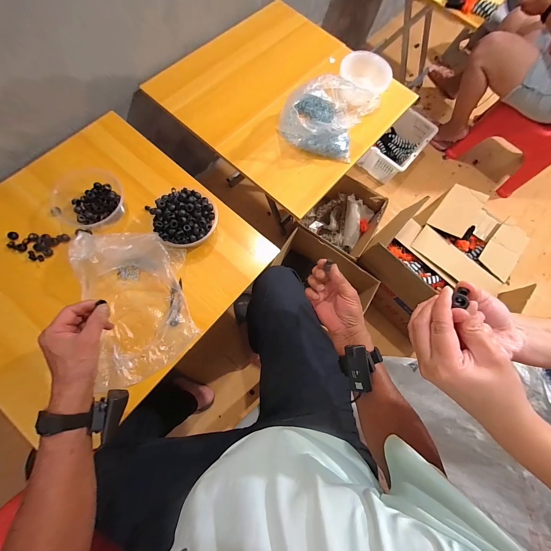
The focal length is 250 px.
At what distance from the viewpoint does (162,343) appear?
0.51 meters

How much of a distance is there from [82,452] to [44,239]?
1.523ft

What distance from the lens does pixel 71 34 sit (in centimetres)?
56.3

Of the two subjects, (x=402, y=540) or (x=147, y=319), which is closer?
(x=402, y=540)

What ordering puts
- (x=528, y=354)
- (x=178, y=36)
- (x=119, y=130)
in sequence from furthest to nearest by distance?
(x=178, y=36) > (x=119, y=130) > (x=528, y=354)

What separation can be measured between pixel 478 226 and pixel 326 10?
1.15 meters

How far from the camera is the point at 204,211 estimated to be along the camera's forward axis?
550 mm

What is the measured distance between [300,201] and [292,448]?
0.53m

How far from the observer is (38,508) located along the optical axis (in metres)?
0.29

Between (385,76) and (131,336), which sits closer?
(131,336)

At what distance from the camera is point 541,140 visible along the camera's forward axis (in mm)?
1115

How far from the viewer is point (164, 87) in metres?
0.72

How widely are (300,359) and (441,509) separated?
0.31 metres

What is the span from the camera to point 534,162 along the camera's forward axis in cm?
117.3

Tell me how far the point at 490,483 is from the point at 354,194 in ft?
2.93

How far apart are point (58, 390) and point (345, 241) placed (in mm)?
965

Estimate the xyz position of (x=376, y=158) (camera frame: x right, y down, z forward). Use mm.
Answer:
(493, -574, 1206)

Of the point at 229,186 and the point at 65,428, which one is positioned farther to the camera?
the point at 229,186

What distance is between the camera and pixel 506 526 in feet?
1.34

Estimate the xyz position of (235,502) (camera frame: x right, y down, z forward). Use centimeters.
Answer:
(-4.5, 25.5, 27.6)

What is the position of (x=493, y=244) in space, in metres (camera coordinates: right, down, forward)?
(0.822, -0.115, 0.930)

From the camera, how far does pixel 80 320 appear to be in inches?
15.97

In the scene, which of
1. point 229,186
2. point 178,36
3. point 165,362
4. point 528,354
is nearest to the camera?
point 528,354
